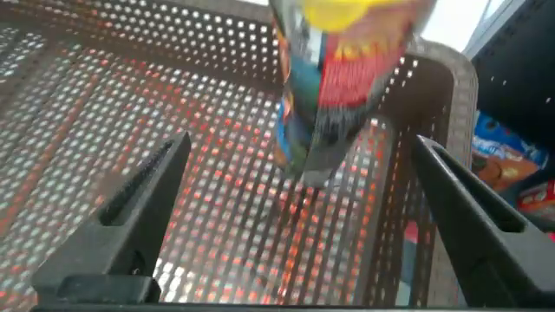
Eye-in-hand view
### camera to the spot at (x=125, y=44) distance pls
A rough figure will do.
32 cm, roughly.

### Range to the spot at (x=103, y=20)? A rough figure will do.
It's 30 cm away.

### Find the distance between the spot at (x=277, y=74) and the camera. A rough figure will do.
Roughly 29 cm from the viewpoint.

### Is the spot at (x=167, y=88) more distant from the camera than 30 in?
No

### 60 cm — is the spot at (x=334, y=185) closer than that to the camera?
Yes

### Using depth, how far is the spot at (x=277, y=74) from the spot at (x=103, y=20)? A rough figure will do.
approx 20 cm

